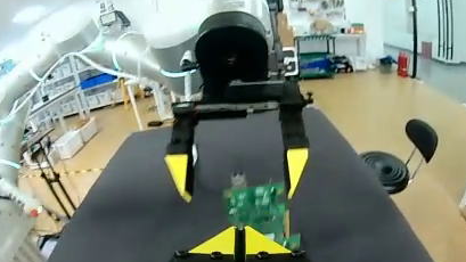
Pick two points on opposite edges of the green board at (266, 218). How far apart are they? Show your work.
True span ≈ 6.8 cm
Opposite edges: (229, 222), (287, 216)
Span in pixels = √((287 - 229)² + (222 - 216)²) = 58 px
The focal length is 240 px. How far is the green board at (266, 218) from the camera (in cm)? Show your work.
Depth = focal length · true span / span in pixels = 240 · 6.8 / 58 = 28.1 cm
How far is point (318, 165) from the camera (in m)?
0.515
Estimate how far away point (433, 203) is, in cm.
116.7
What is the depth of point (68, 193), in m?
1.817
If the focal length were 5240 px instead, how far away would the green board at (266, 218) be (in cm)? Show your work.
Depth = focal length · true span / span in pixels = 5240 · 6.8 / 58 = 614.3 cm
